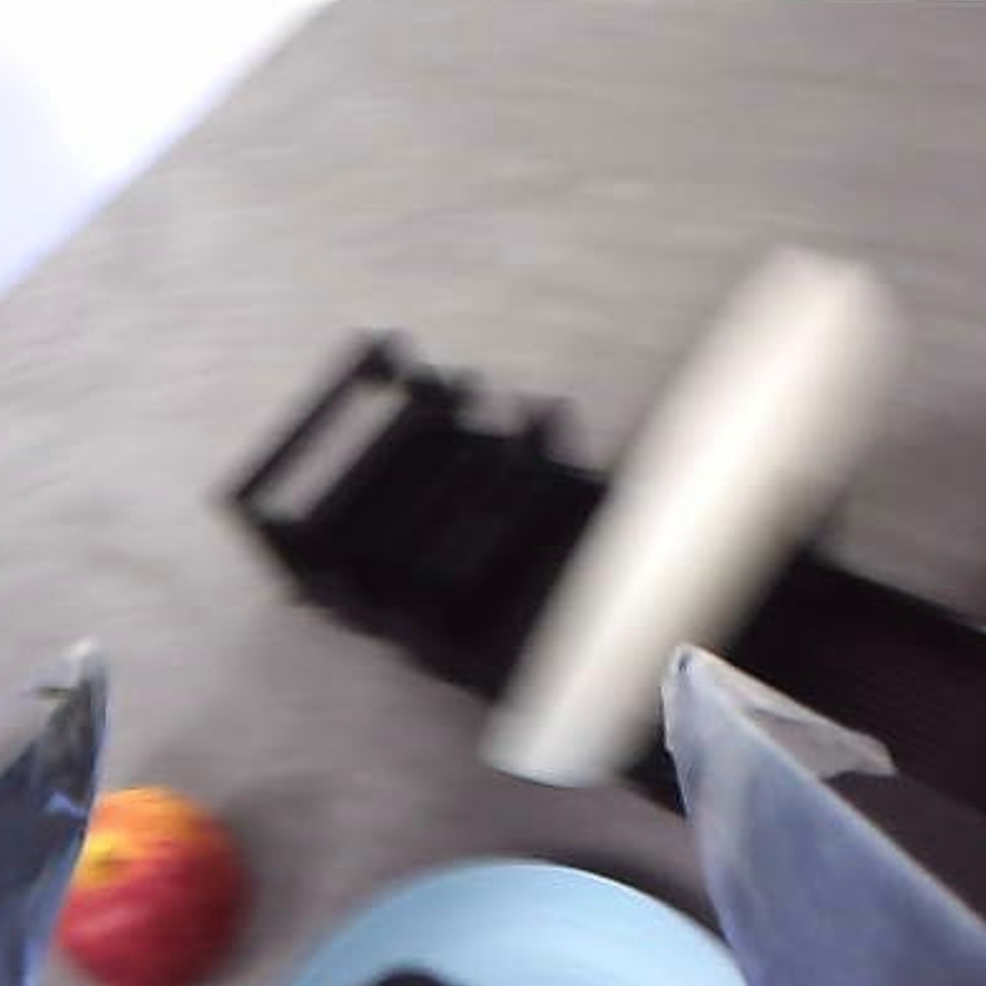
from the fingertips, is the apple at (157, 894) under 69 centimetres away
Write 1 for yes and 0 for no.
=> 1
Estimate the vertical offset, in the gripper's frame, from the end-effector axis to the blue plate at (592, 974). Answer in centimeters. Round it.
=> Down: 23 centimetres.
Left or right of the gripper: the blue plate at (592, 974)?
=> Right.
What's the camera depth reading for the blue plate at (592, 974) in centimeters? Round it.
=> 39 centimetres.
